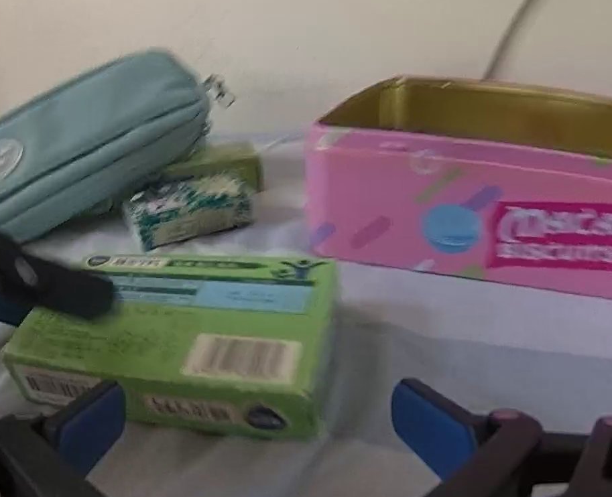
<question>Which one's further back, the spot at pixel (409, 218) or the spot at pixel (208, 402)? Use a full sentence.</question>
<answer>Given the spot at pixel (409, 218) and the spot at pixel (208, 402), the farther one from the lens is the spot at pixel (409, 218).</answer>
<question>What distance separates the open pink tin at (541, 226) from the camera? Use a full sentence.</question>
<answer>In this image, the depth of the open pink tin at (541, 226) is roughly 8.8 inches.</answer>
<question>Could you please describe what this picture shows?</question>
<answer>A gripper's dark fingers with blue pads are near a green box on a pale cloth-like surface, with an open pink container, a teal zipped pouch and other small boxes behind it.</answer>
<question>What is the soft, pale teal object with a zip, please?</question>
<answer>A zipped pouch</answer>
<question>The green rectangular cardboard box at (179, 340) is it farther from camera than the spot at pixel (458, 420)?</question>
<answer>yes</answer>
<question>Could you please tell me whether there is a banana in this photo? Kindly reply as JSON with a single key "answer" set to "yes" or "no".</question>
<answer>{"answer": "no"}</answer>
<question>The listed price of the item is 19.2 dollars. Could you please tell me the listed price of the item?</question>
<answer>The listed price is 19.2 dollars.</answer>
